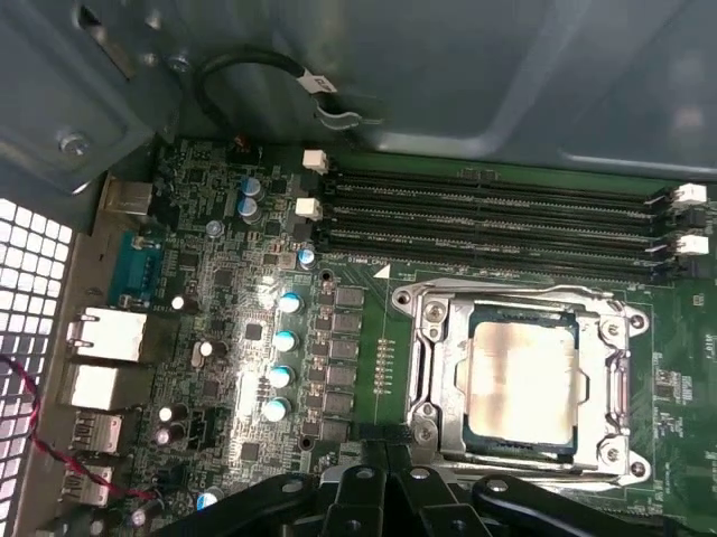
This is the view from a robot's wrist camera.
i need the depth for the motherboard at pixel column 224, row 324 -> 183 mm
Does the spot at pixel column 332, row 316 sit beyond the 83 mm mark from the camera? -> yes
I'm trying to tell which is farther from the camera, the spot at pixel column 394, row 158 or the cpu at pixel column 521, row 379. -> the spot at pixel column 394, row 158
